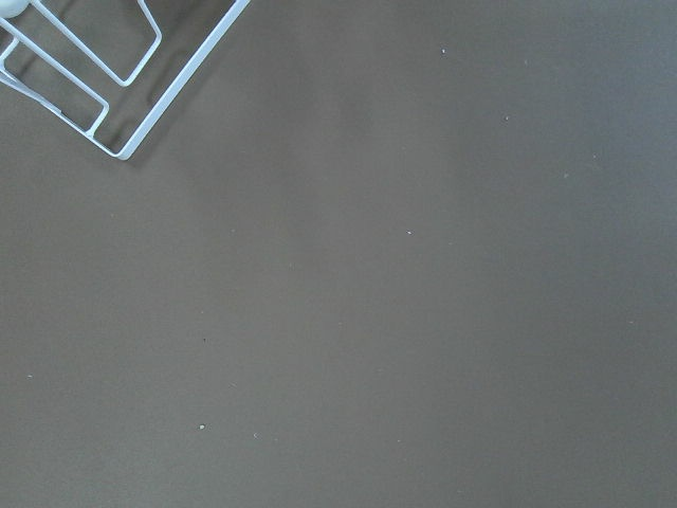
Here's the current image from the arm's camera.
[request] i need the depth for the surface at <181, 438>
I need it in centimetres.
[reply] Approximately 35.1cm.
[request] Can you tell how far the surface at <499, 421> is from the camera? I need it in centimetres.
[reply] Approximately 36.0cm.
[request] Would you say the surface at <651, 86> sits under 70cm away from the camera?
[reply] Yes.
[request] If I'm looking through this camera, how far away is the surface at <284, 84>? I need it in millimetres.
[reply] Approximately 350mm.
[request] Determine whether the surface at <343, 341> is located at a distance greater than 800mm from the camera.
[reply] No.
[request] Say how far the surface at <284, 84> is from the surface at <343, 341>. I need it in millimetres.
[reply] Approximately 188mm.
